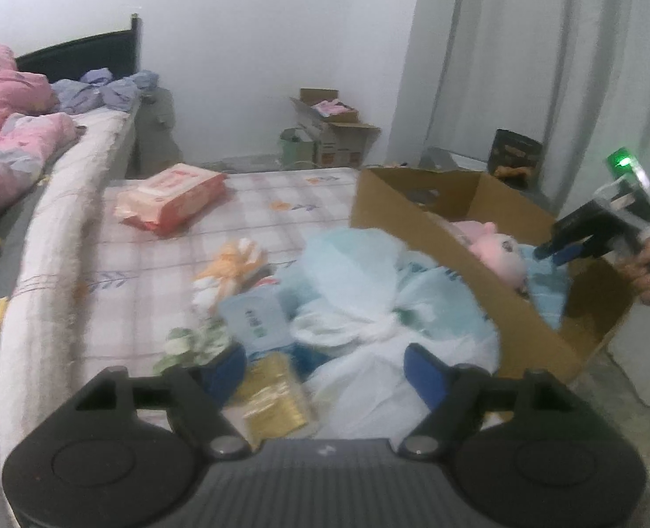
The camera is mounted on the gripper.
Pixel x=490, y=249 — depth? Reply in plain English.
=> Seen from the camera, pixel x=490, y=249 lies at a depth of 0.409 m.
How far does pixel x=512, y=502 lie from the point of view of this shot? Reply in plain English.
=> Measured from the camera, pixel x=512, y=502 is 0.037 m away.
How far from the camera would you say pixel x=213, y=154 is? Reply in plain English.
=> In camera coordinates, pixel x=213, y=154 has a depth of 1.902 m.
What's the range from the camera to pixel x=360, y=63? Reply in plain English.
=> Pixel x=360, y=63 sits 1.712 m from the camera.
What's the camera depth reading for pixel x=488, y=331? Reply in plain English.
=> From the lens, pixel x=488, y=331 is about 0.239 m away.
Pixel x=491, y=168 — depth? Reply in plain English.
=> Pixel x=491, y=168 has a depth from the camera of 1.184 m.
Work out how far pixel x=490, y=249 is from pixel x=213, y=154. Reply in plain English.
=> The vector from pixel x=490, y=249 to pixel x=213, y=154 has a length of 1.879 m.
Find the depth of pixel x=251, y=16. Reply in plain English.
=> The camera is separated from pixel x=251, y=16 by 1.471 m.
